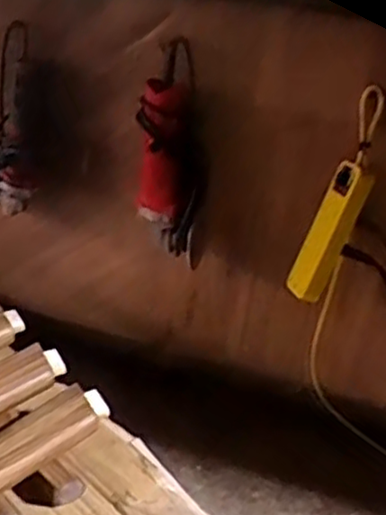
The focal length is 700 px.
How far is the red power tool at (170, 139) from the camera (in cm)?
104.5
